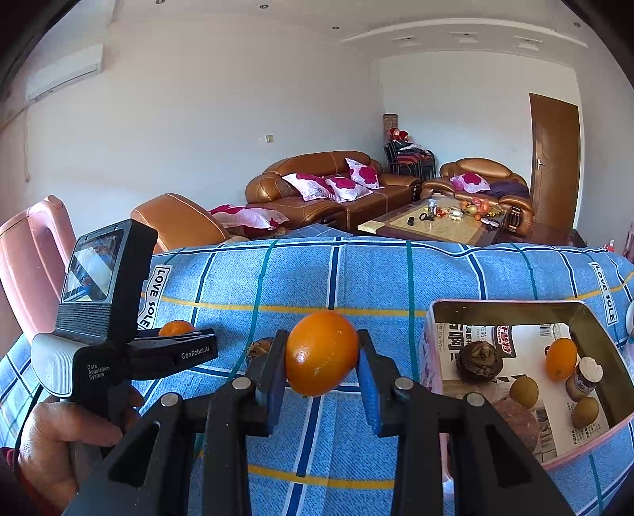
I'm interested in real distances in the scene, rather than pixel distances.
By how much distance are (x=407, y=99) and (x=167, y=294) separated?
15.099ft

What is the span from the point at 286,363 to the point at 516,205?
3.232 m

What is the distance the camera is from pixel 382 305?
8.98 inches

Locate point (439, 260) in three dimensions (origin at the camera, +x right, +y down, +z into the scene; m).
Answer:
(0.127, -0.014, 0.236)

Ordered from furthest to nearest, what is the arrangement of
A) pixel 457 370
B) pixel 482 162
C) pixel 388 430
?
pixel 482 162 → pixel 457 370 → pixel 388 430

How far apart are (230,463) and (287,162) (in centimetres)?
266.8

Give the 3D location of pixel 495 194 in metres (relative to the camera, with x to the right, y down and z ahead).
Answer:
(2.236, -1.001, 2.398)

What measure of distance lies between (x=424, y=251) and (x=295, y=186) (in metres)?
2.079

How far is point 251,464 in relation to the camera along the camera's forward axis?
0.122m

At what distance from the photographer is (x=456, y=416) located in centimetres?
6.0

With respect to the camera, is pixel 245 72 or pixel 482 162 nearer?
pixel 245 72

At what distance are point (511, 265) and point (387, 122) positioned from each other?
4.443m

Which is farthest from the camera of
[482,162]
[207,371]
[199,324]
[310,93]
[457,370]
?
[482,162]

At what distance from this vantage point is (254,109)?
208.9 centimetres

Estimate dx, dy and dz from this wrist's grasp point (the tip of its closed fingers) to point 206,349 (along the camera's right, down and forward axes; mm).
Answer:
(-85, 20, 32)

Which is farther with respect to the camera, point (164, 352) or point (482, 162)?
point (482, 162)

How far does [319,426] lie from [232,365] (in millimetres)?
101

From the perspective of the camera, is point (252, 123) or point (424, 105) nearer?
point (252, 123)

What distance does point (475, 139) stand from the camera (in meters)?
2.848

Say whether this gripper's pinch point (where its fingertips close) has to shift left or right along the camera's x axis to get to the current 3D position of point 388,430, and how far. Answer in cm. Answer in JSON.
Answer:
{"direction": "right", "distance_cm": 2.0}

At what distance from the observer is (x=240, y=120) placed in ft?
6.666

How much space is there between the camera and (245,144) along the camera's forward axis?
217.1 cm

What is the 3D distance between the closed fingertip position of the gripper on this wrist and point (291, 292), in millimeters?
126

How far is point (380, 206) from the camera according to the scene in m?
2.398

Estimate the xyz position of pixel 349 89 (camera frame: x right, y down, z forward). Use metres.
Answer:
(0.451, -2.770, 2.886)

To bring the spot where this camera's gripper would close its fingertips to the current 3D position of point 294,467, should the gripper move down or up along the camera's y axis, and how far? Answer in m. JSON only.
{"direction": "down", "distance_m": 0.090}

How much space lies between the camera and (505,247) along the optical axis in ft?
0.776
